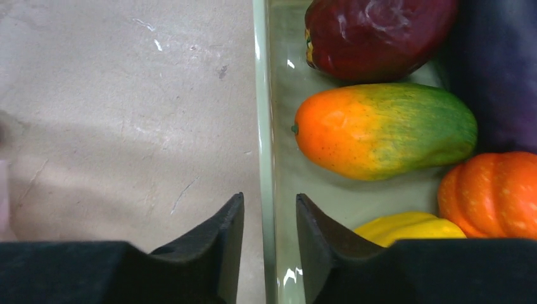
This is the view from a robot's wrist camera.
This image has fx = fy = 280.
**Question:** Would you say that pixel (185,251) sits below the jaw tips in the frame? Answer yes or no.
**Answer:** yes

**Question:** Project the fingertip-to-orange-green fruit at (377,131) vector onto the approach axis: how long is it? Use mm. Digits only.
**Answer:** 32

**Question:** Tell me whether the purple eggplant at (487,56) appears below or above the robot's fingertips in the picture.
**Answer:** above

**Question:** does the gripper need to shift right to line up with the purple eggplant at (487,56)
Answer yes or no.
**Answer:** yes

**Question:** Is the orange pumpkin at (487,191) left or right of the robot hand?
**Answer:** right

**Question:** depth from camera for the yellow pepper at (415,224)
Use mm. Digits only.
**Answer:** 170

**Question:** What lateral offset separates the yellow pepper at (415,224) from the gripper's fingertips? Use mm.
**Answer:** right by 90

